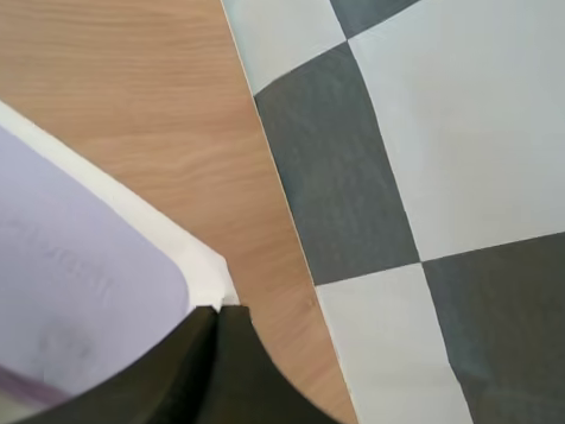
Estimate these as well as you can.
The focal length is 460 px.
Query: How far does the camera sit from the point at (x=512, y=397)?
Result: roughly 25.5 centimeters
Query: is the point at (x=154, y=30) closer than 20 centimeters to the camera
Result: no
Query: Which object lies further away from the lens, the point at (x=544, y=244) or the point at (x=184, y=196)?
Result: the point at (x=184, y=196)
